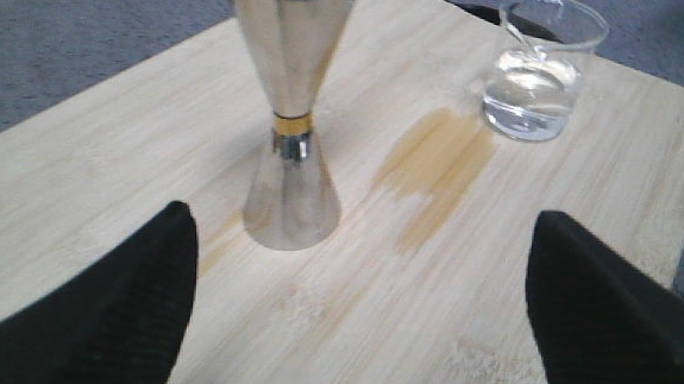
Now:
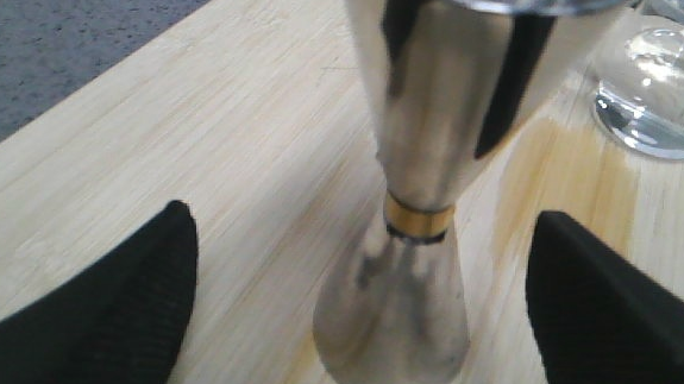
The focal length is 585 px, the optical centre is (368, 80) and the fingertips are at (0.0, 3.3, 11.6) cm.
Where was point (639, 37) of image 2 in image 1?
[506, 54]
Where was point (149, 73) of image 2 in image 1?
[175, 62]
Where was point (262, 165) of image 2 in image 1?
[236, 120]
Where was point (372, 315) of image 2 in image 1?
[272, 194]
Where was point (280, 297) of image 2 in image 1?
[226, 190]
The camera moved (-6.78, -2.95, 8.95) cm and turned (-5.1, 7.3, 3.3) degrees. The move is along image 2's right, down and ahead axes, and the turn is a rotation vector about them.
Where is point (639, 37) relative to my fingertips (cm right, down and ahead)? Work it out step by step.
Same point in image 1: (506, 54)
Lens distortion: small
With the camera's turn undone = (506, 54) rotated by (5.1, -7.3, -3.3) degrees = (427, -3)
Parallax in x = 427 - 639 = -212 px
Pixels from centre = 427 - 368 = 59 px
Depth = (focal length * move right - pixels from centre * move ahead) / parallax = (585 * (-6.78) - 59 * 8.95) / (-212) = (-3966.3 - 528.05) / (-212) = -4494.35 / (-212) = 21.2 cm
Right of the camera = (x - centre x) * depth / focal length = (639 - 368) * 21.2 / 585 = 9.8 cm
Down from the camera = (y - centre y) * depth / focal length = (37 - 80) * 21.2 / 585 = -1.6 cm
From the fingertips = (right, down, depth) - fingertips = (9.8, -1.6, 21.2) - (0.0, 3.3, 11.6) = (9.8, -4.9, 9.6) cm
Would closing now pinch that exact spot? no
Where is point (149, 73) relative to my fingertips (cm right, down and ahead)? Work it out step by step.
Same point in image 1: (175, 62)
Lens distortion: small
With the camera's turn undone = (175, 62) rotated by (5.1, -7.3, -3.3) degrees = (84, 21)
Parallax in x = 84 - 149 = -65 px
Pixels from centre = 84 - 368 = -284 px
Depth = (focal length * move right - pixels from centre * move ahead) / parallax = (585 * (-6.78) - (-284) * 8.95) / (-65) = (-3966.3 - (-2541.8)) / (-65) = -1424.5 / (-65) = 21.9 cm
Right of the camera = (x - centre x) * depth / focal length = (149 - 368) * 21.9 / 585 = -8.2 cm
Down from the camera = (y - centre y) * depth / focal length = (73 - 80) * 21.9 / 585 = -0.3 cm
From the fingertips = (right, down, depth) - fingertips = (-8.2, -0.3, 21.9) - (0.0, 3.3, 11.6) = (-8.2, -3.6, 10.3) cm
Would closing now pinch that exact spot? no
